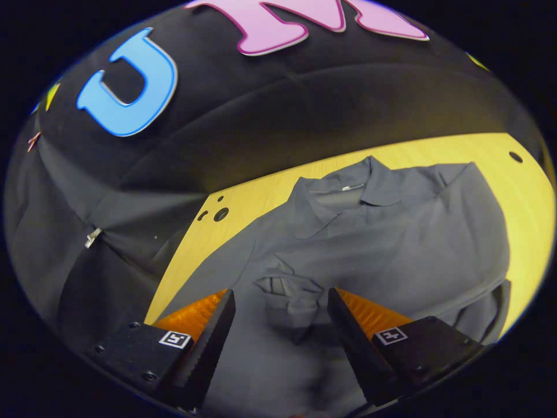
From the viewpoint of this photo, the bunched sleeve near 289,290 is 23 cm away.
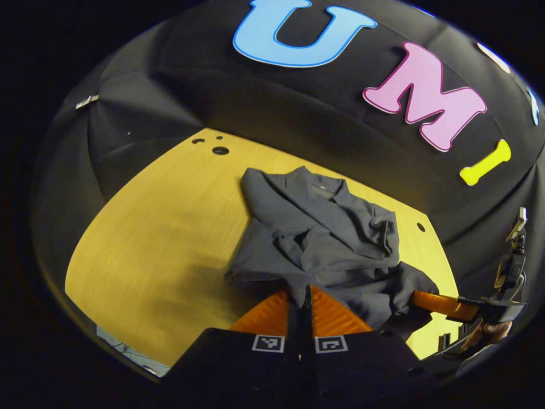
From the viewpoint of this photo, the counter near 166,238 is 29 cm away.
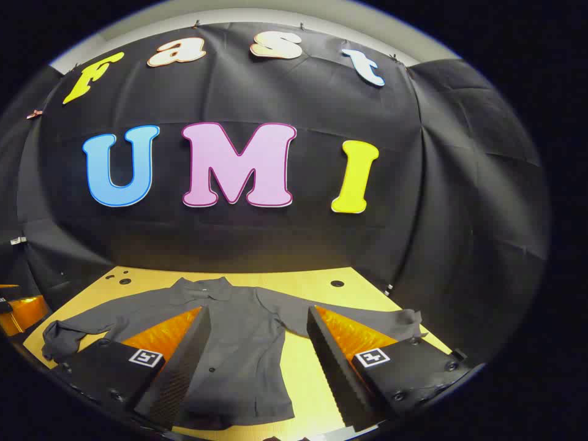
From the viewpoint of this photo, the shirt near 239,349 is 34 cm away.
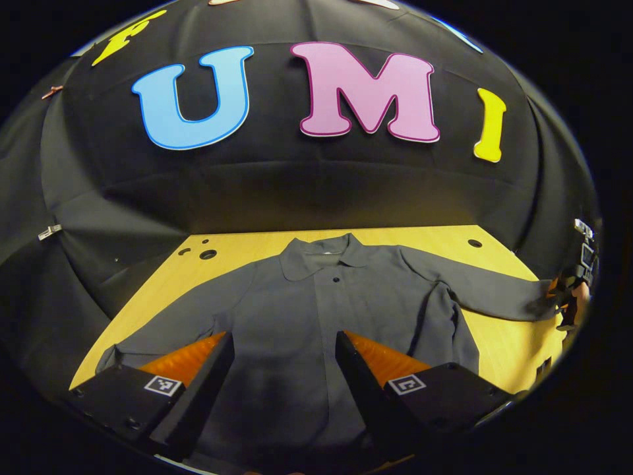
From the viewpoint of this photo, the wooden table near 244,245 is 60 cm away.
